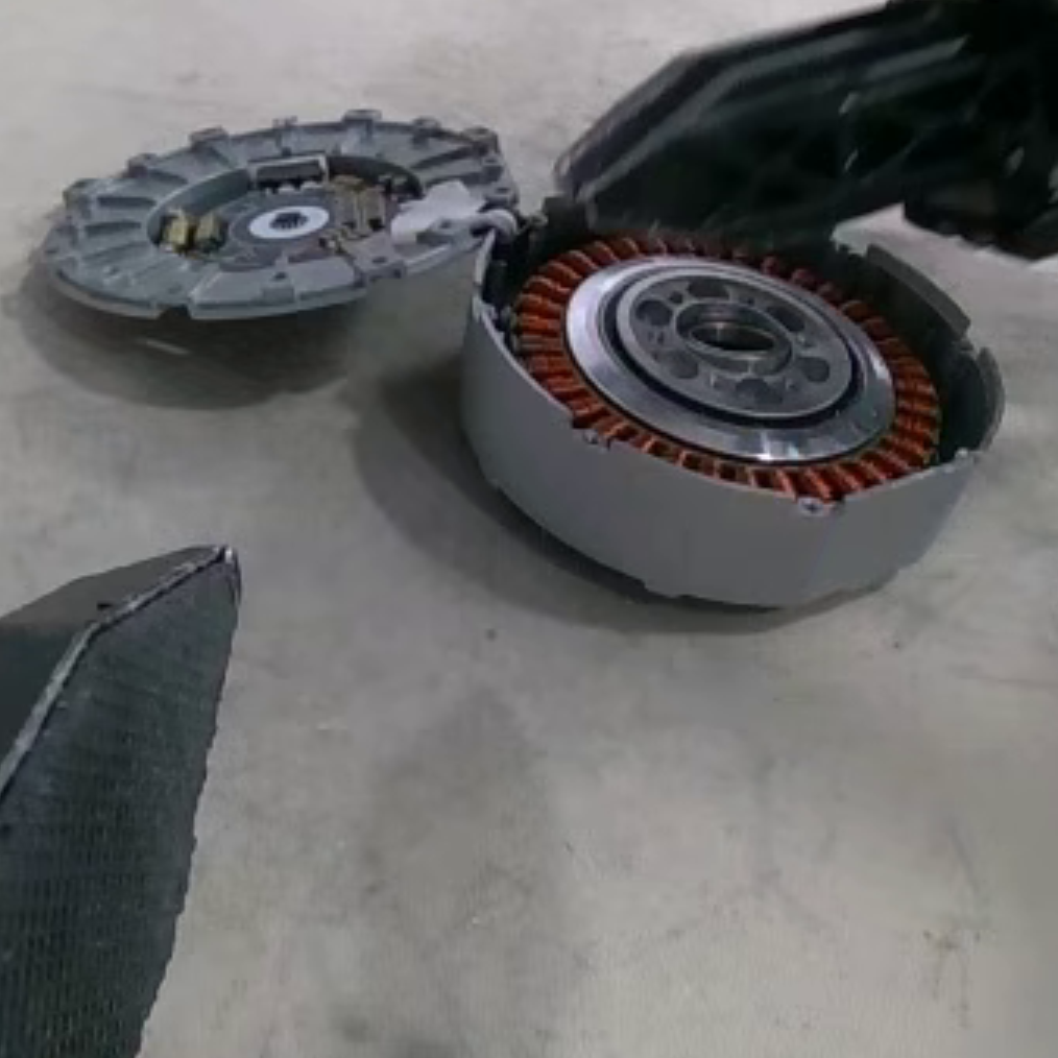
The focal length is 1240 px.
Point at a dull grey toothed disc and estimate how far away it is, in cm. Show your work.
Position in the image: (273, 220)
Edge pixels: (40, 247), (512, 187)
Size in pixels = √((512 - 40)² + (247 - 187)²) = 476 px
Real size ≈ 8.7 cm
Distance = focal length × real size / size in pixels = 1240 × 8.7 / 476 = 22.7 cm
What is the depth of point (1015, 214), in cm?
20.9
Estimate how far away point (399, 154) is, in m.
0.254
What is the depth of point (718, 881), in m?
0.162
